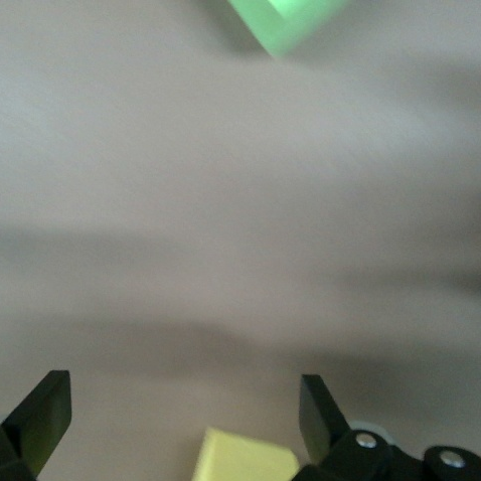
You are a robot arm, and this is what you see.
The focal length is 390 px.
Q1. Depth estimate for the yellow block at <273, 463>, please. (Unit: cm)
A1. 27.5cm

Q2. What left-right and up-down translation of the end effector aligns it with the yellow block at <273, 463>, leaving depth alone? (Unit: cm)
A2. right by 5.5cm, down by 10.2cm

